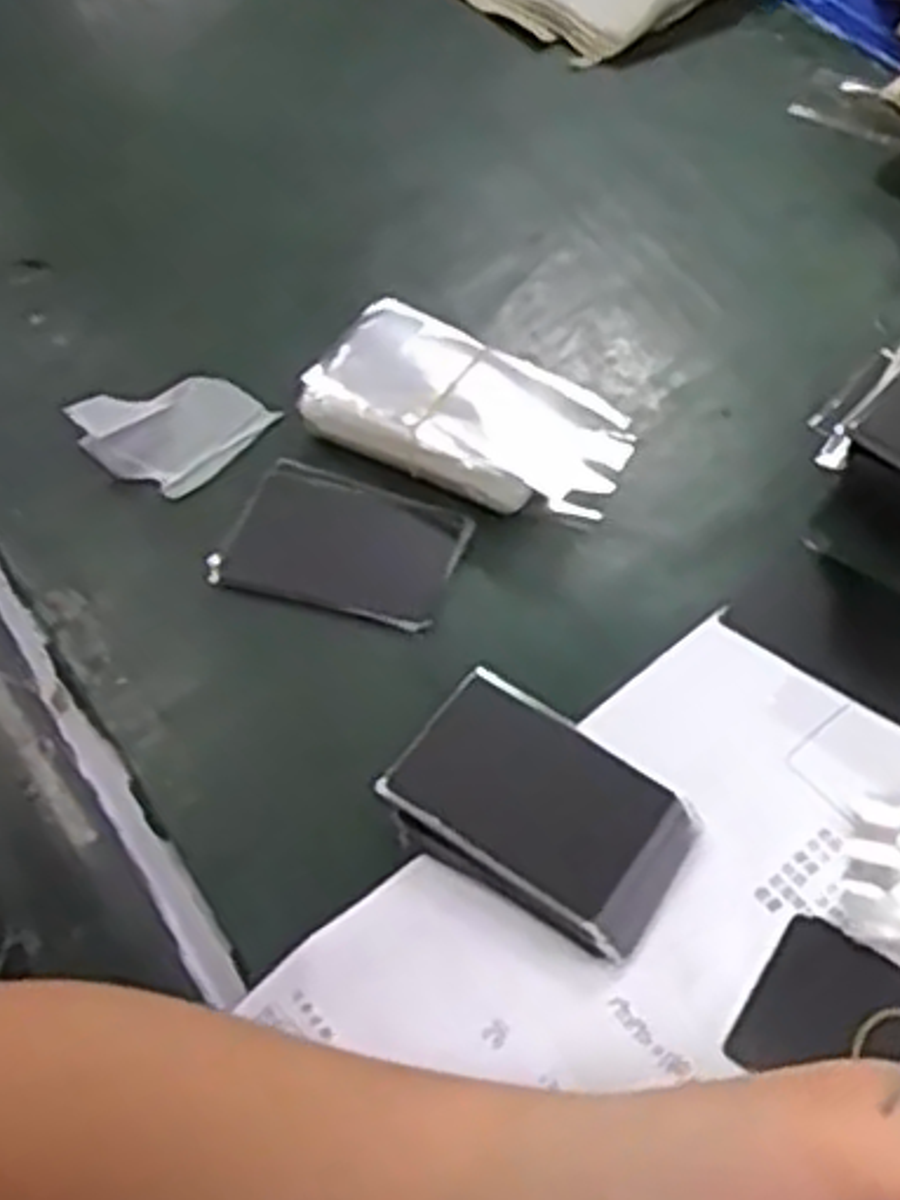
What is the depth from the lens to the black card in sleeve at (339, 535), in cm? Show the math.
Edges: (238, 517), (451, 581)
Physical span parallel to the image plane ≈ 8.8 cm
Span in the image = √((451 - 238)² + (581 - 517)²) = 222 px
Focal length ≈ 1340 px
Distance = focal length · physical span / span in the image = 1340 · 8.8 / 222 = 53.1 cm
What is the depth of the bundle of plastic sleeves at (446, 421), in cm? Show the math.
Edges: (323, 355), (615, 491)
Physical span parallel to the image plane ≈ 13.4 cm
Span in the image = √((615 - 323)² + (491 - 355)²) = 322 px
Distance = focal length · physical span / span in the image = 1340 · 13.4 / 322 = 55.8 cm
